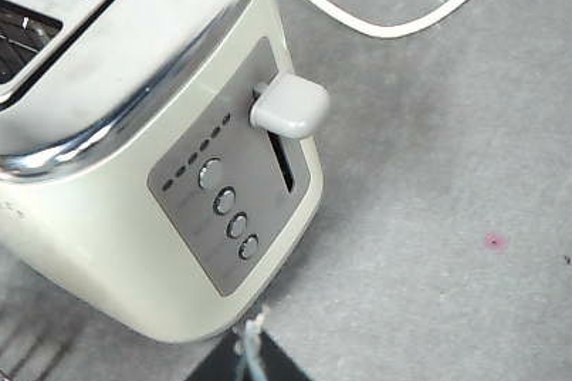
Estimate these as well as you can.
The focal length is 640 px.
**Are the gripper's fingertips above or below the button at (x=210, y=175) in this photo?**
below

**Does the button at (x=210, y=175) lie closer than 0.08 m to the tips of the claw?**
no

